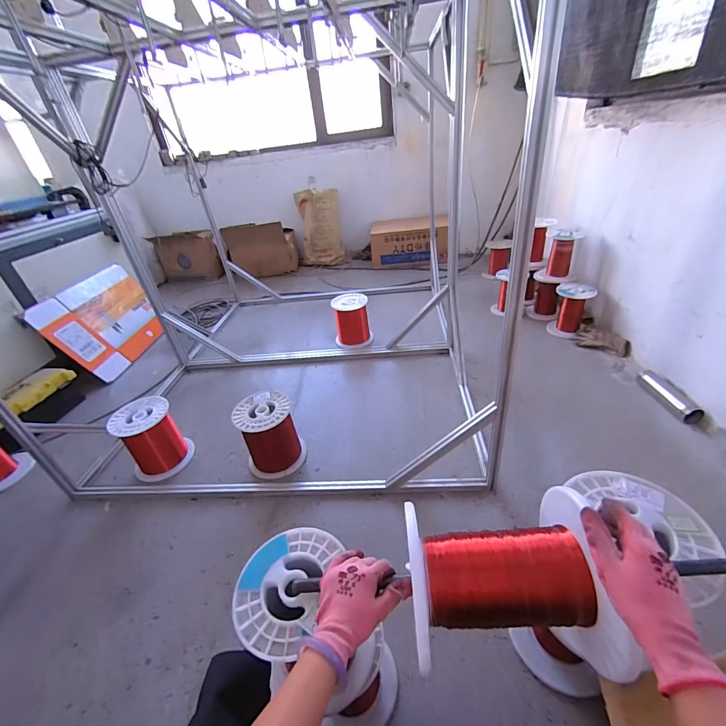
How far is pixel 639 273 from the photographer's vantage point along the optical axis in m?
1.390

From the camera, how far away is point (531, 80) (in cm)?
57.3

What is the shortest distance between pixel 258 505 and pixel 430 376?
876 mm

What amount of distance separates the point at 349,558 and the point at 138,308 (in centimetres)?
222.9

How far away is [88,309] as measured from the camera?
190.6 cm

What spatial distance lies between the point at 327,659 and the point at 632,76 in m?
1.760

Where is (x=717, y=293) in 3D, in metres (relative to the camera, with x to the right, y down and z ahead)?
(1.093, -0.214, 1.079)

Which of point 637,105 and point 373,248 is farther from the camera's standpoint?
point 373,248

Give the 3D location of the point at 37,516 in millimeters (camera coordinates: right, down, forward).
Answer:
(-1095, 516, 1178)

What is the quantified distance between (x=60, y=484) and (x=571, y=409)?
75.42 inches

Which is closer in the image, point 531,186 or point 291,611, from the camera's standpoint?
point 291,611

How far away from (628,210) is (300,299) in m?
1.900

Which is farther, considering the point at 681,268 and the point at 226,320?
the point at 226,320

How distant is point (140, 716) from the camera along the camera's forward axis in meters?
0.740

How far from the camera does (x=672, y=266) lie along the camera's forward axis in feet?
4.051

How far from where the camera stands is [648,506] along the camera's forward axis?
53.5cm

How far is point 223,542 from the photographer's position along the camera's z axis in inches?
40.49

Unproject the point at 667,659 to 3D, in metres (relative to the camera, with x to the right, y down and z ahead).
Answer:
(0.260, 0.253, 0.299)

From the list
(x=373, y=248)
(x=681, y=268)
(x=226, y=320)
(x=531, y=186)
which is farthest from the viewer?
(x=373, y=248)

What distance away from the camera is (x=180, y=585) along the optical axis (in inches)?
36.85

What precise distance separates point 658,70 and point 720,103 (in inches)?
8.13

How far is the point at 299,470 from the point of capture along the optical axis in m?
1.232

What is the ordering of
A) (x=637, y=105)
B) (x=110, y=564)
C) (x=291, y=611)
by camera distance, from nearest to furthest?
(x=291, y=611)
(x=110, y=564)
(x=637, y=105)
